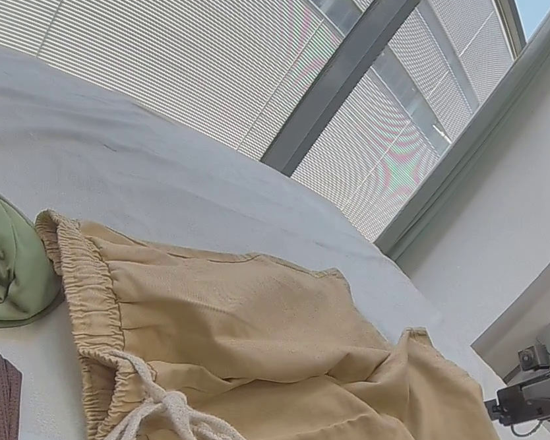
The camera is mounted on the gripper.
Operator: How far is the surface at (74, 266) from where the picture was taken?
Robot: 0.188 m.
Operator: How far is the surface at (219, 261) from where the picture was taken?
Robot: 0.397 m.
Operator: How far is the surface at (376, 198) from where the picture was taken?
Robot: 2.029 m.
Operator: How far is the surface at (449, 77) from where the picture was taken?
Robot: 1.766 m.
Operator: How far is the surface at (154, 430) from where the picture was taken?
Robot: 0.154 m.
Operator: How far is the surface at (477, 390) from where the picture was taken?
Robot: 0.357 m.
